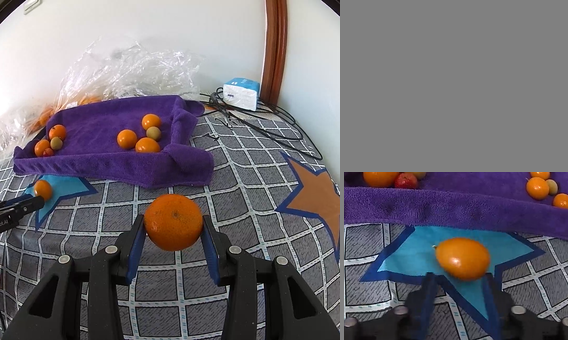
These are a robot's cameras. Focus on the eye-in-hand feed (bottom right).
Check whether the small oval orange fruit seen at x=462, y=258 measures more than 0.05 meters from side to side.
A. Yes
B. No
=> B
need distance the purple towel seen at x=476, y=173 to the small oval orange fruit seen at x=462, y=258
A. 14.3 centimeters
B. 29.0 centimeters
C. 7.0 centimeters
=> A
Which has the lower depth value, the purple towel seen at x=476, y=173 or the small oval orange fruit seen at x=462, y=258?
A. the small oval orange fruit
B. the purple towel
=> A
